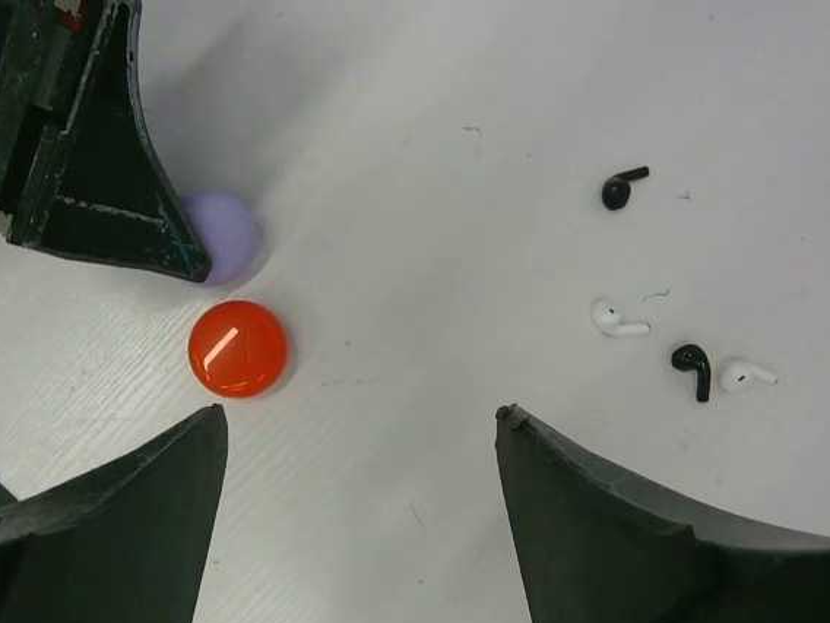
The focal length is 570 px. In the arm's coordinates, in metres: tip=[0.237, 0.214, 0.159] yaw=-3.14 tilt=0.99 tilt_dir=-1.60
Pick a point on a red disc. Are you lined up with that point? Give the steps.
Red disc: pixel (237, 340)
Spot straight below the gripper: (349, 414)
Error right in the picture ≈ -0.055 m
Error up in the picture ≈ 0.036 m
Picture right, in the arm's axes = (cos(yaw), sin(yaw)) = (cos(-3.14), sin(-3.14)) = (-1.000, -0.002)
Picture up, in the arm's axes = (-sin(yaw), cos(yaw)) = (0.002, -1.000)
Move = error right · picture right + error up · picture up = -0.055 · (-1.000, -0.002) + 0.036 · (0.002, -1.000) = (0.055, -0.036) m
Target = tip + move = (0.237, 0.214) + (0.055, -0.036) = (0.292, 0.178) m
Distance to move = √(0.055² + (-0.036)²) = 0.066 m
Lined up (within 0.02 m)? 0.066 ≥ 0.02, so no
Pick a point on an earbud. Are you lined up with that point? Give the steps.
Earbud: pixel (617, 190)
Spot straight below the gripper: (349, 414)
Error right in the picture ≈ 0.143 m
Error up in the picture ≈ 0.120 m
Picture right, in the arm's axes = (cos(yaw), sin(yaw)) = (cos(-3.14), sin(-3.14)) = (-1.000, -0.002)
Picture up, in the arm's axes = (-sin(yaw), cos(yaw)) = (0.002, -1.000)
Move = error right · picture right + error up · picture up = 0.143 · (-1.000, -0.002) + 0.120 · (0.002, -1.000) = (-0.143, -0.120) m
Target = tip + move = (0.237, 0.214) + (-0.143, -0.120) = (0.094, 0.094) m
Distance to move = √((-0.143)² + (-0.120)²) = 0.187 m
Lined up (within 0.02 m)? 0.187 ≥ 0.02, so no
